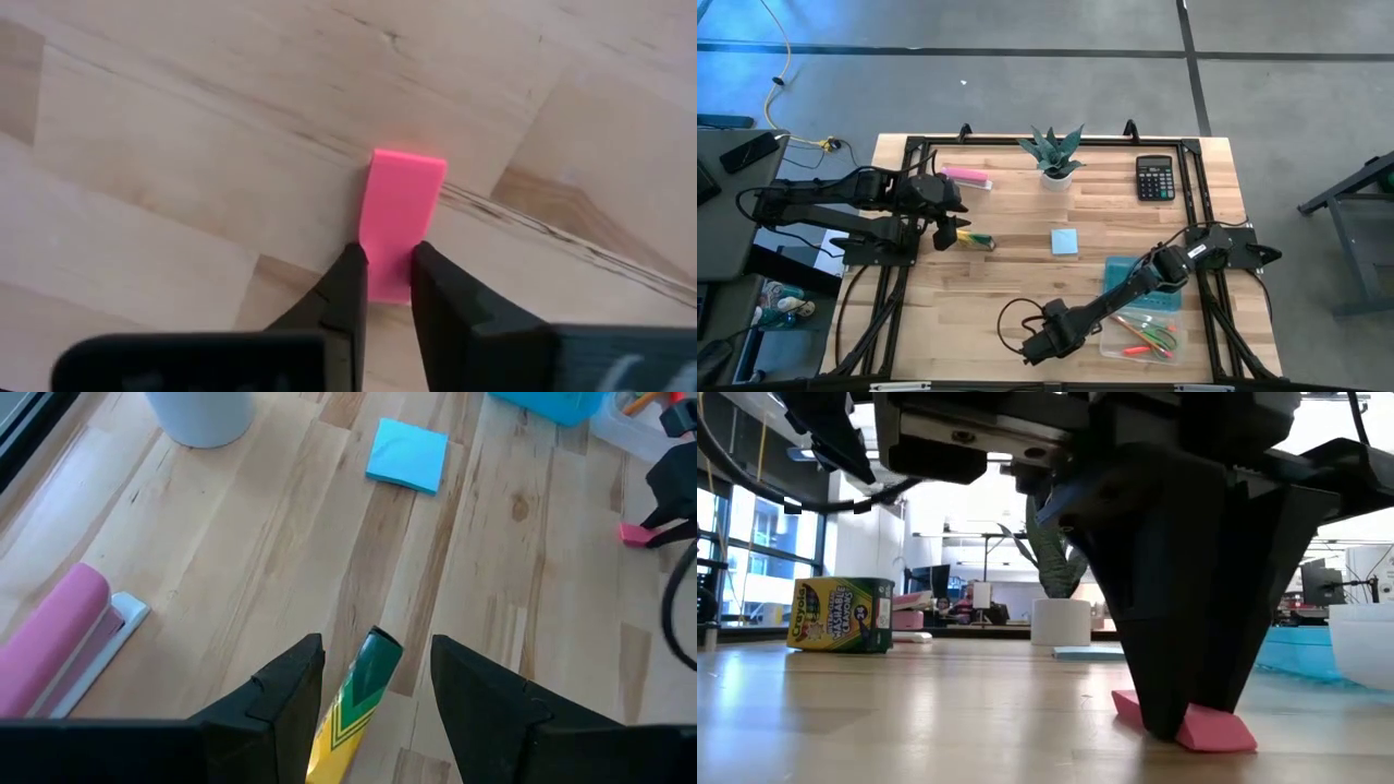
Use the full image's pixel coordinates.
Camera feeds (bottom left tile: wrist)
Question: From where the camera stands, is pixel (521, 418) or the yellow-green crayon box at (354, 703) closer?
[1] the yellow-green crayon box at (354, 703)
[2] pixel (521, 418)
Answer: 1

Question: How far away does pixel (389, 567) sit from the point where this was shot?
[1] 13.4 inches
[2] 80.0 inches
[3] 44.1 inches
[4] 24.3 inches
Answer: 1

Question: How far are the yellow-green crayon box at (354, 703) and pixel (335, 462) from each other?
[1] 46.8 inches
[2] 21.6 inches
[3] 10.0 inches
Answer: 3

